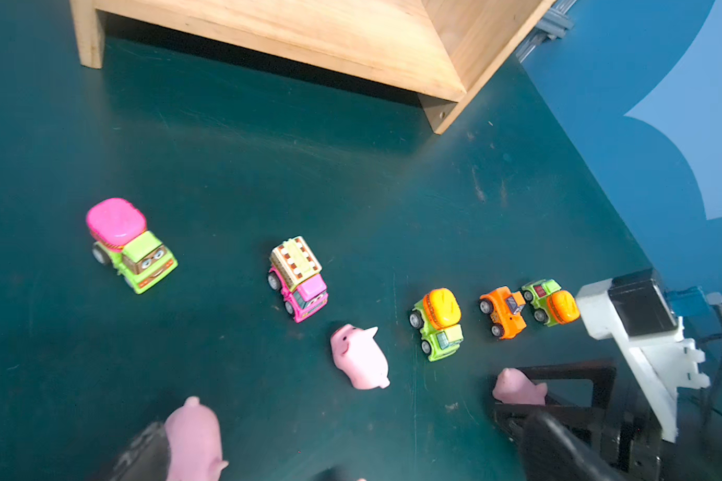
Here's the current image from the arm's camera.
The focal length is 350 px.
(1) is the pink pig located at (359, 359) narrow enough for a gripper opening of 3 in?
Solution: Yes.
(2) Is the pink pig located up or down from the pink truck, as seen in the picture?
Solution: down
